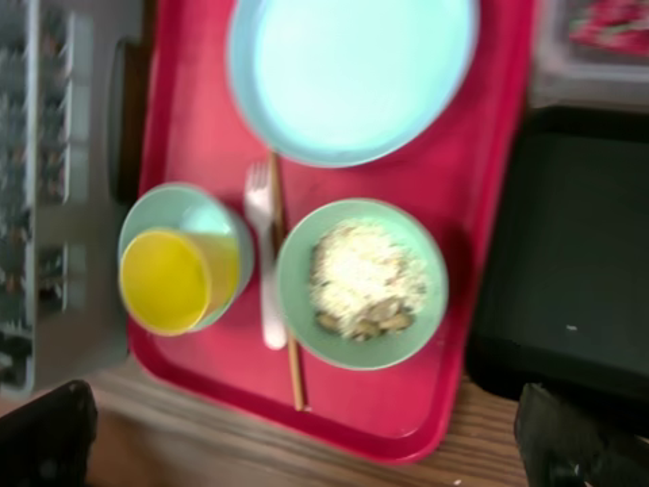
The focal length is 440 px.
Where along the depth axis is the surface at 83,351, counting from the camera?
386 millimeters.

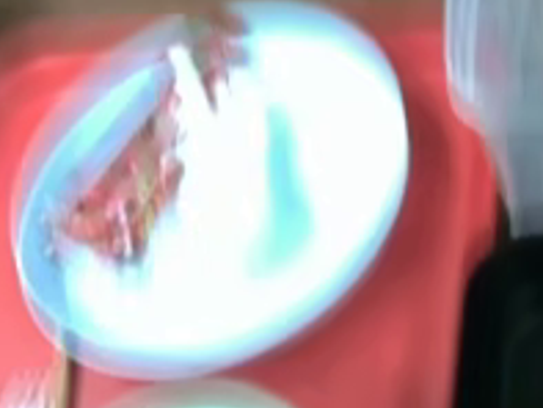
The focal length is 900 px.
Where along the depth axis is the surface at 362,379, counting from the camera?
346 millimeters.

